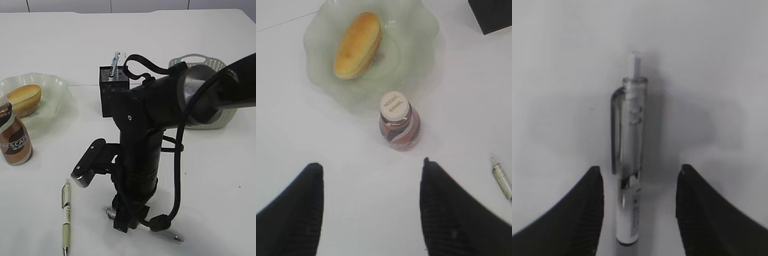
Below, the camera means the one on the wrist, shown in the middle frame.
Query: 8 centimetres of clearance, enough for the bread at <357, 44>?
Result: yep
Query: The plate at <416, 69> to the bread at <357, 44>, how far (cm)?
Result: 10.2 centimetres
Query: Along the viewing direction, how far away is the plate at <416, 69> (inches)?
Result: 19.4 inches
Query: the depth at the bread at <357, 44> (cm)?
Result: 48.1 centimetres
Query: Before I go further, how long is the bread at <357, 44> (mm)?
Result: 118 millimetres
